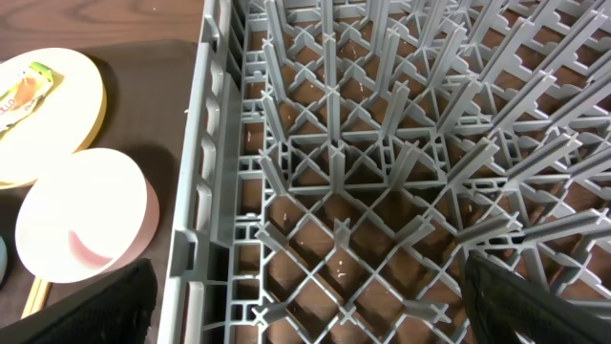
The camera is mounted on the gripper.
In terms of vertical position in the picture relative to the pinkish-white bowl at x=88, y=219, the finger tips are further down.
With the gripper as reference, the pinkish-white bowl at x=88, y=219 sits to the left.
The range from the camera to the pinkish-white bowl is 31.0cm.
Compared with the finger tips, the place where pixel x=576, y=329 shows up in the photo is lower.
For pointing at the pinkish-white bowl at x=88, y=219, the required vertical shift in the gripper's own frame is down.
